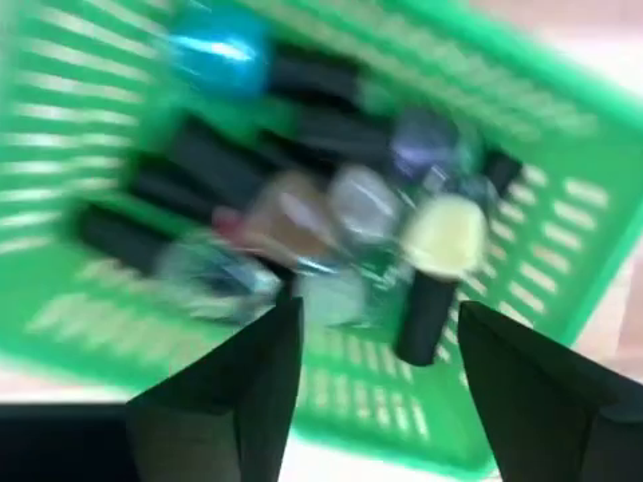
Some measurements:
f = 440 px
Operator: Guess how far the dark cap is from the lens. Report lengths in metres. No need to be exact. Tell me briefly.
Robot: Roughly 0.14 m.
